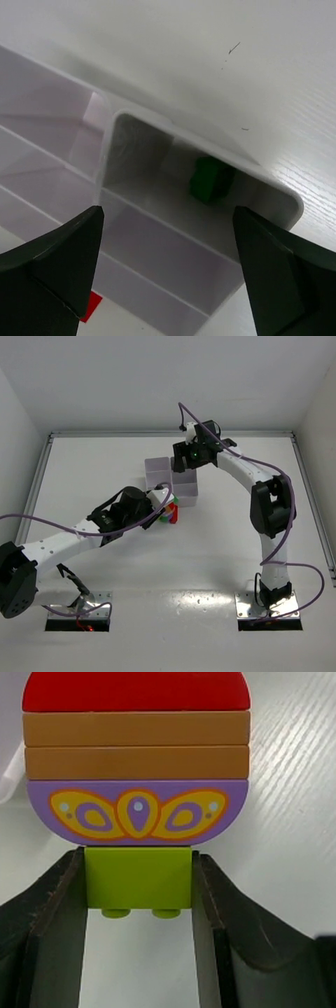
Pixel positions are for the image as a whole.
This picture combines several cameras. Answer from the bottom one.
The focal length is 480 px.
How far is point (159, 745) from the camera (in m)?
0.130
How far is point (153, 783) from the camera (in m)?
0.133
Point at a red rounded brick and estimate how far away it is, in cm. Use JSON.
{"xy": [137, 676], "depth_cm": 12.7}
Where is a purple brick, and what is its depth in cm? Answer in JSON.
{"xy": [137, 810], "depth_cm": 13.6}
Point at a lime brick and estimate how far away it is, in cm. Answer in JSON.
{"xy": [137, 875], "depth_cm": 14.3}
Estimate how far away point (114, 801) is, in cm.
13.6
